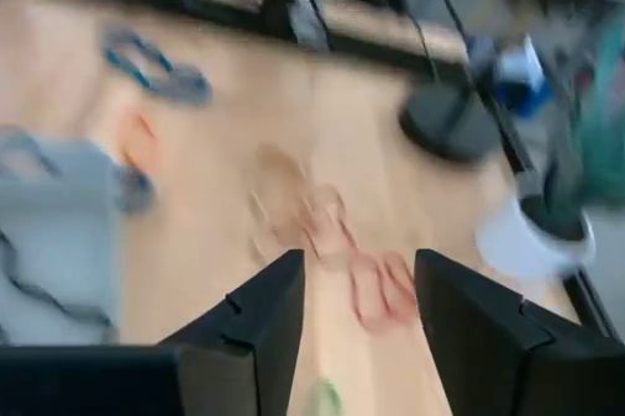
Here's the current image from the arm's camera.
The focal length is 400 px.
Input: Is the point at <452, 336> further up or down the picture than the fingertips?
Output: Down
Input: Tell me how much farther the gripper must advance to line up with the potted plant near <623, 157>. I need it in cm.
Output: 23.4 cm
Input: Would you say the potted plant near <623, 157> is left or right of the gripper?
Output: Right
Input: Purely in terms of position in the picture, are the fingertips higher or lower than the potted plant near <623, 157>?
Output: Lower
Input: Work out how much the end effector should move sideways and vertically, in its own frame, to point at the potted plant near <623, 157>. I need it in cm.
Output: 24.9 cm to the right, 3.2 cm down
